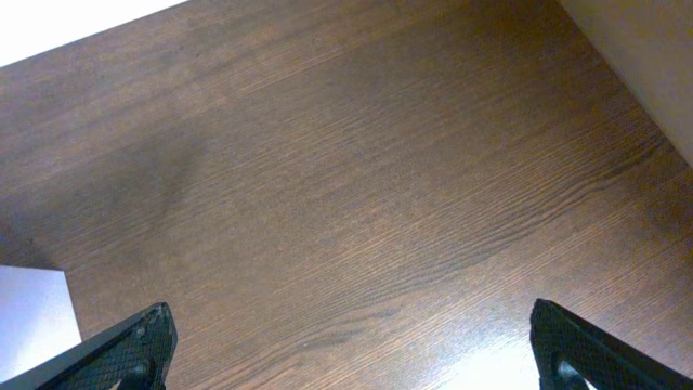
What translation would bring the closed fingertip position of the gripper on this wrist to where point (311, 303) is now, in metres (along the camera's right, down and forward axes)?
(-0.030, 0.069, 0.236)

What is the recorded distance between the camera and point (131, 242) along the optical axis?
337 millimetres

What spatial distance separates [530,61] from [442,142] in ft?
0.533

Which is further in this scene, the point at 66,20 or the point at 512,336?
the point at 66,20

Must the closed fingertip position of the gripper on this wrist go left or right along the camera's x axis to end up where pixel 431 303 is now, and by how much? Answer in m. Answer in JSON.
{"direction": "right", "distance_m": 0.085}

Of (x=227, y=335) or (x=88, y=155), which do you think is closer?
(x=227, y=335)

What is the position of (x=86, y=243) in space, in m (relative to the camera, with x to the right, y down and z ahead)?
(-0.247, 0.048, 0.335)

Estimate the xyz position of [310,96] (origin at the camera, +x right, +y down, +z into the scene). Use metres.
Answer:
(-0.037, -0.108, 0.392)

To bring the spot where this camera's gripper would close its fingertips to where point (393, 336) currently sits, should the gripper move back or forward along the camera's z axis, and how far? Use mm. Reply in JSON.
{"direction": "forward", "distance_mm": 232}

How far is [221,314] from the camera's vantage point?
323 millimetres

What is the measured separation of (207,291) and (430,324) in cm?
21.2

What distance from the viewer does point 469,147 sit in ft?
1.263

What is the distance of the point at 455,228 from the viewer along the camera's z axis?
35.9 centimetres

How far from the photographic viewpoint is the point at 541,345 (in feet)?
0.293

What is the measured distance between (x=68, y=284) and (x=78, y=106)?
18.7cm

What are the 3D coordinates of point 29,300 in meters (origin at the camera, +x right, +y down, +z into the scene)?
(-0.249, 0.085, 0.277)

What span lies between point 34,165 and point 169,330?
0.379 metres

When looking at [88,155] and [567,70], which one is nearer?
[88,155]

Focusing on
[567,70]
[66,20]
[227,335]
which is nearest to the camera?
[227,335]

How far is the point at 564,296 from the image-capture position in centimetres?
34.5

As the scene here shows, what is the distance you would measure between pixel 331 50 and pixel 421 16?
12.4cm

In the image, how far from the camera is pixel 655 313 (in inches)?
13.60

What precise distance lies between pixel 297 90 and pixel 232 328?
0.837 ft

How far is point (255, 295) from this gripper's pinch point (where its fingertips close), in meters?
0.256

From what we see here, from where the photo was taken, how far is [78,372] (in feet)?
0.206

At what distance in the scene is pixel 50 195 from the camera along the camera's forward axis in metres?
0.345

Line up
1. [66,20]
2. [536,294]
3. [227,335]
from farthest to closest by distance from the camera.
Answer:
[66,20]
[536,294]
[227,335]
